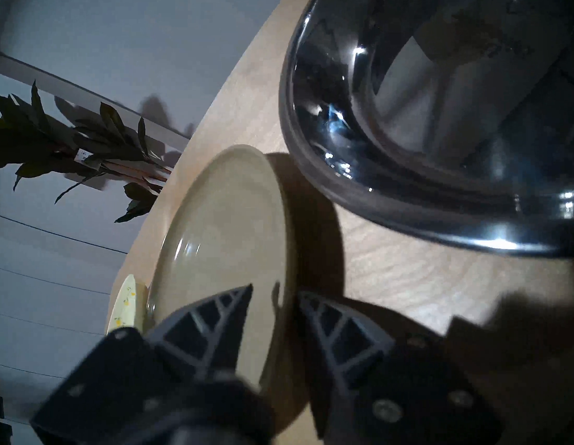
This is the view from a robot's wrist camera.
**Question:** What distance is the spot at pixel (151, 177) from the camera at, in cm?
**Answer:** 134.3 centimeters.

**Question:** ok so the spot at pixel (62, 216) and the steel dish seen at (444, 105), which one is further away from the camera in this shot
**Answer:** The spot at pixel (62, 216).

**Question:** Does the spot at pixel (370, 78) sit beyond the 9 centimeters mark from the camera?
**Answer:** Yes.

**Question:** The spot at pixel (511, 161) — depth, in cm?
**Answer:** 7.2 centimeters.

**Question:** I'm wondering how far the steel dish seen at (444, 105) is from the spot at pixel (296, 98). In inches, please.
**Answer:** 2.5 inches.

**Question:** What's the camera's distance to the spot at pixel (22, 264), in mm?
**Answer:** 1625 millimeters.

